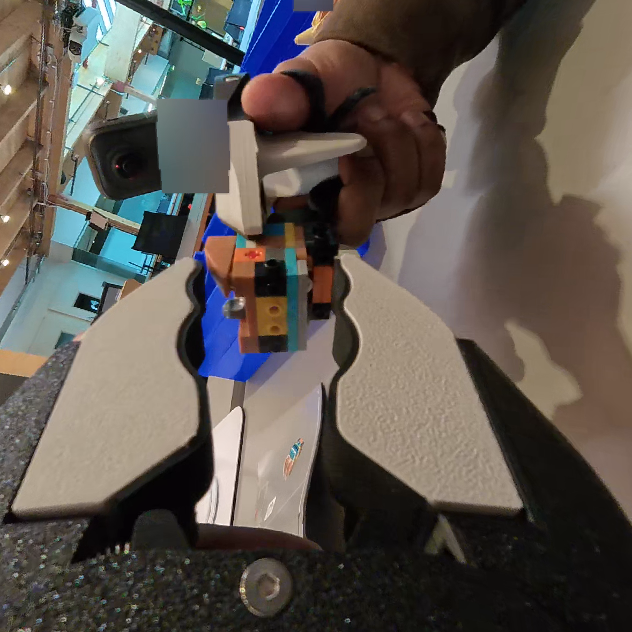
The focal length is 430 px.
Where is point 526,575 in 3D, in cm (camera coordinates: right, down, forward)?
(2.6, 3.2, 5.9)

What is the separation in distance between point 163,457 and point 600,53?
0.936ft

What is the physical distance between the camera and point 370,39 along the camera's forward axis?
0.764 feet

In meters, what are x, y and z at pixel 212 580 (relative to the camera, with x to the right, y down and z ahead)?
(-0.013, 0.031, 0.051)

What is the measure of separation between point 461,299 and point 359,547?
22.2 cm

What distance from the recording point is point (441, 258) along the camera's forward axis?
29.3 centimetres

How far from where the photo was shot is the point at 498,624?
0.05m

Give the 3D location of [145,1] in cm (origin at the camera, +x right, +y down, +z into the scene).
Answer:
(-56.3, -103.0, 129.9)

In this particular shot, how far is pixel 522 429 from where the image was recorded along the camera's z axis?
7.8 centimetres

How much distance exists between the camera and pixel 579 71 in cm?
24.1

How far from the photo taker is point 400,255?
0.34 m

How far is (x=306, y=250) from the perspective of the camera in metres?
0.14

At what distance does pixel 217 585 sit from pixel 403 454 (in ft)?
0.11

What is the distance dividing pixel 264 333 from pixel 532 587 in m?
0.10

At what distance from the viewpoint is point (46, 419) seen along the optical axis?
0.234 ft

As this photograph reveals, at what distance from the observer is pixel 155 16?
4.325 feet
